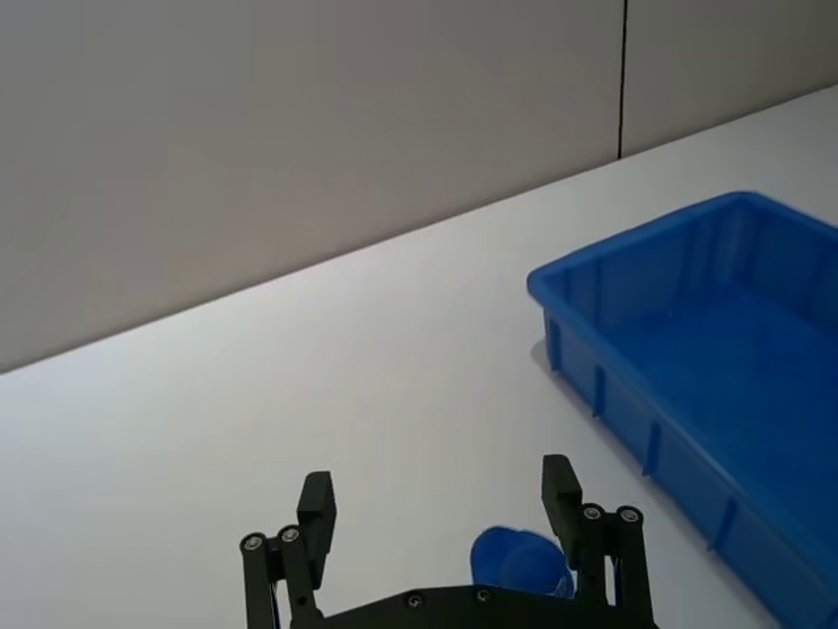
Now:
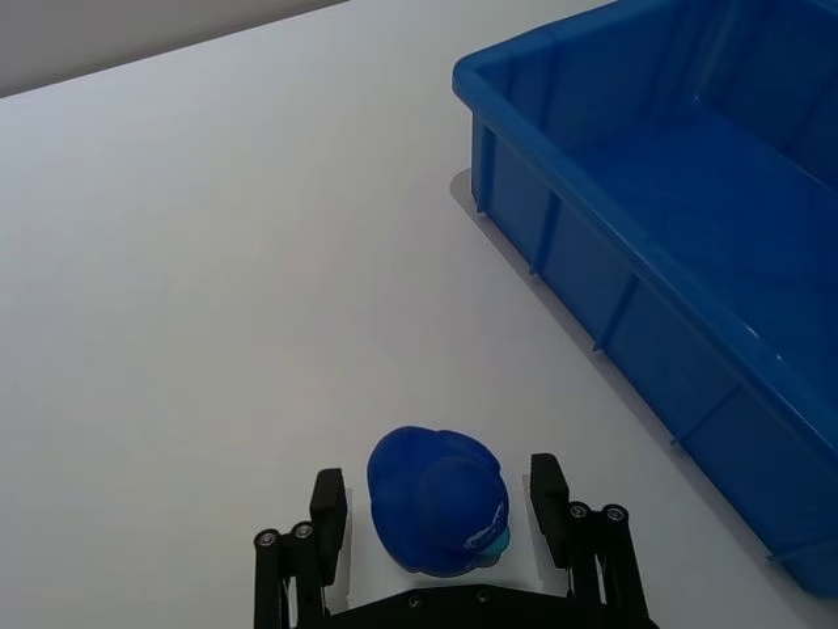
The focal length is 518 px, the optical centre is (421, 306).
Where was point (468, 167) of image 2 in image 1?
[543, 338]
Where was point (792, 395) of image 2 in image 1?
[753, 498]
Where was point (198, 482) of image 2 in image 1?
[355, 563]
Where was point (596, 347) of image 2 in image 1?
[644, 473]
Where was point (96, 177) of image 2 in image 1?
[283, 349]
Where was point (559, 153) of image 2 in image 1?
[598, 337]
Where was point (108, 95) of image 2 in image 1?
[290, 291]
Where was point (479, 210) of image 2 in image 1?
[553, 369]
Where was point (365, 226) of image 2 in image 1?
[469, 382]
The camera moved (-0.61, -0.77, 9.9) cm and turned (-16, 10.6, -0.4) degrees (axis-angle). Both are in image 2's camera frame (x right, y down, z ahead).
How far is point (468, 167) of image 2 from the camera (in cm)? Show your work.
Match in image 1: (543, 338)
Lens distortion: small
With the camera's turn undone = (543, 338) rotated by (16, -10.6, 0.4) degrees = (446, 193)
Shift in y = 193 - 167 = 26 px
Pixels from centre = 193 - 306 = -113 px
Depth = (focal length × move down - pixels from centre × move ahead) / shift = (518 × (-0.77) - (-113) × 9.9) / 26 = (-398.86 - (-1118.7)) / 26 = 719.84 / 26 = 27.7 cm
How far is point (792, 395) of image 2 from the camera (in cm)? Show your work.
Match in image 1: (753, 498)
Lens distortion: small
With the camera's turn undone = (753, 498) rotated by (16, -10.6, 0.4) degrees = (616, 337)
Shift in x = 616 - 792 = -176 px
Pixels from centre = 616 - 421 = 195 px
Depth = (focal length × move right - pixels from centre × move ahead) / shift = (518 × (-0.61) - 195 × 9.9) / (-176) = (-315.98 - 1930.5) / (-176) = -2246.48 / (-176) = 12.8 cm
